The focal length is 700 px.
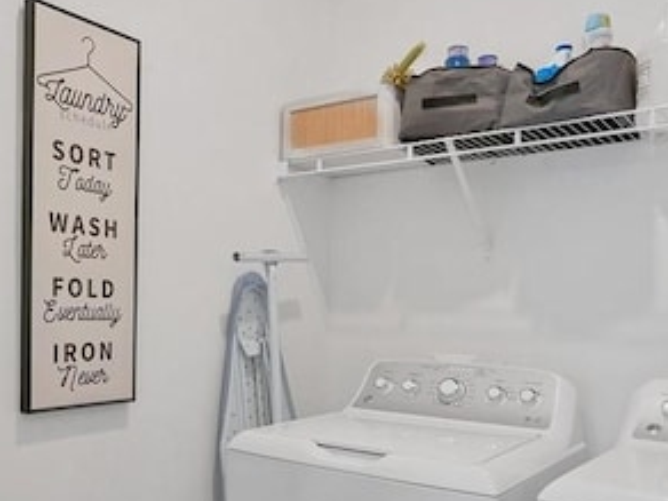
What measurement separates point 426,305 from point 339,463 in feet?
2.88

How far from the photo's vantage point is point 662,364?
184 cm

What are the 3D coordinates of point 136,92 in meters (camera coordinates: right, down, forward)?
(-0.47, -0.37, 1.67)

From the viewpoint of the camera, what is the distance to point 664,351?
6.03 ft

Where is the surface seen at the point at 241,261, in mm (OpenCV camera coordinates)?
(-269, 37, 2000)

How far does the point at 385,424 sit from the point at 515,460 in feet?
1.48

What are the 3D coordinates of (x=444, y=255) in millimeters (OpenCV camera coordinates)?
(334, 21, 2193)

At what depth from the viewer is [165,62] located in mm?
1804

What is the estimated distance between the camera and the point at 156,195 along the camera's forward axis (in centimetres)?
175

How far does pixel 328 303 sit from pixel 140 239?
2.81 ft

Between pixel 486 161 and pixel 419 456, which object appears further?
pixel 486 161

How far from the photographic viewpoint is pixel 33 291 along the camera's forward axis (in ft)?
4.59

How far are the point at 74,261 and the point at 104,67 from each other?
1.46 feet

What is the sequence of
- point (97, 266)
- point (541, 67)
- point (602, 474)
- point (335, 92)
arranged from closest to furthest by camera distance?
point (602, 474), point (97, 266), point (541, 67), point (335, 92)

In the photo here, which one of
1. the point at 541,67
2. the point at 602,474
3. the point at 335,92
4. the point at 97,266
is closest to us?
the point at 602,474

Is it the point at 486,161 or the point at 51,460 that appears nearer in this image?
the point at 51,460

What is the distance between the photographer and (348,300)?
2.37 meters

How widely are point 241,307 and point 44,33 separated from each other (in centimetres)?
87

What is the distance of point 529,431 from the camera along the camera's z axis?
5.44 ft

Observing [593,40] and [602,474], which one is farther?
[593,40]

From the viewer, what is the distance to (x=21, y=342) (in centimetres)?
139

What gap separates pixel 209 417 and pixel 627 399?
43.7 inches

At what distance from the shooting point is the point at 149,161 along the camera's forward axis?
1.73 meters
